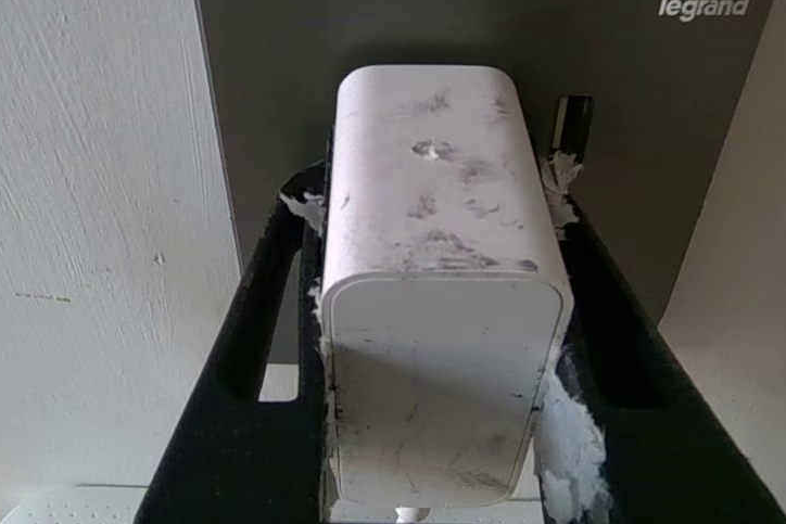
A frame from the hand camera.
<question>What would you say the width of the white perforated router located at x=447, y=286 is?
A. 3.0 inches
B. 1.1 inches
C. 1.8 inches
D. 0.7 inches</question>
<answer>B</answer>
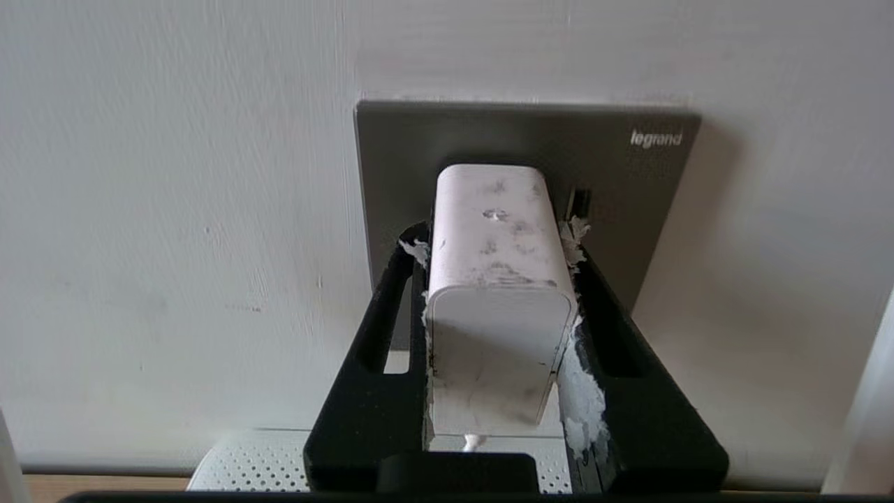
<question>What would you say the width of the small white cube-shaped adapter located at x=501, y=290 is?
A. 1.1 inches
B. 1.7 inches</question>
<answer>A</answer>
